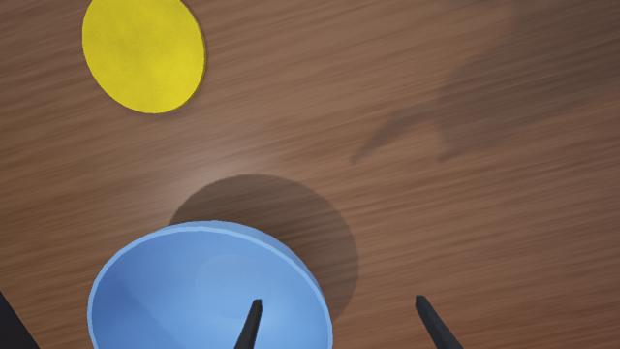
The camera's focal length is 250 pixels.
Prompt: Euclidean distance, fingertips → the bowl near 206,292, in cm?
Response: 17.4 cm.

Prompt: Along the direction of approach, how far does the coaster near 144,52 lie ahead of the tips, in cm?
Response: 10.8 cm.

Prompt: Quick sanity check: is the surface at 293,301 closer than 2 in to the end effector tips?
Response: No.

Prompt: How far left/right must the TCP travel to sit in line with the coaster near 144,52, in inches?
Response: Left: 5.2 in.

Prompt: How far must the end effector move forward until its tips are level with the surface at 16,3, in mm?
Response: 113 mm.

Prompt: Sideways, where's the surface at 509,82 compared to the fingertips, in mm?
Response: Right: 136 mm.

